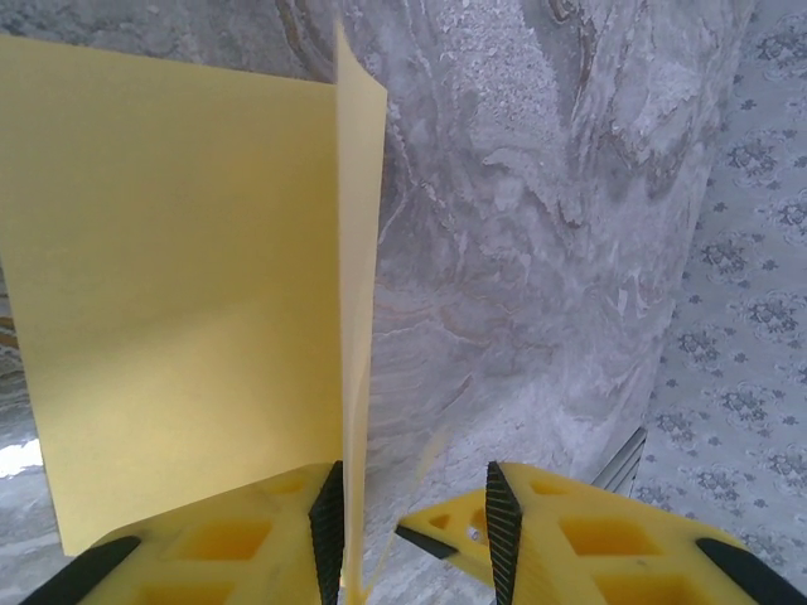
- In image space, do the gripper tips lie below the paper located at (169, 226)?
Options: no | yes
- yes
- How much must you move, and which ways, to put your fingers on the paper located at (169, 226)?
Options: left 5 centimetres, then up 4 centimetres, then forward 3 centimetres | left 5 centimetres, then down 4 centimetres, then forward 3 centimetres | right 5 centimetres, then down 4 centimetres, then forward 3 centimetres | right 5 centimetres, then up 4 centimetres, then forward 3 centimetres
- left 5 centimetres, then up 4 centimetres, then forward 3 centimetres
